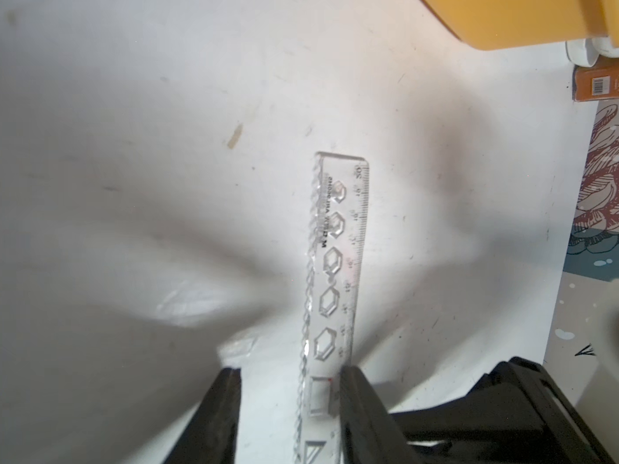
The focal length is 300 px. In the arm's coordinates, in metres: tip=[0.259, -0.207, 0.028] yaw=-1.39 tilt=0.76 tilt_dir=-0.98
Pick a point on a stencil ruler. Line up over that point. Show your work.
Stencil ruler: pixel (336, 249)
Spot straight below the gripper: (262, 351)
Gap right in the image: about 0.037 m
Gap up in the image: about 0.029 m
Image right, in the arm's axes = (cos(yaw), sin(yaw)) = (cos(-1.39), sin(-1.39)) = (0.180, -0.984)
Image up, in the arm's axes = (-sin(yaw), cos(yaw)) = (0.984, 0.180)
Move = gap right * image right + gap up * image up = 0.037 * (0.180, -0.984) + 0.029 * (0.984, 0.180) = (0.035, -0.031) m
Goal = tip + move = (0.259, -0.207) + (0.035, -0.031) = (0.294, -0.238) m
Length of the move = sqrt(0.035^2 + (-0.031)^2) = 0.047 m
Lined up already (within 0.02 m)? 0.047 >= 0.02, so no
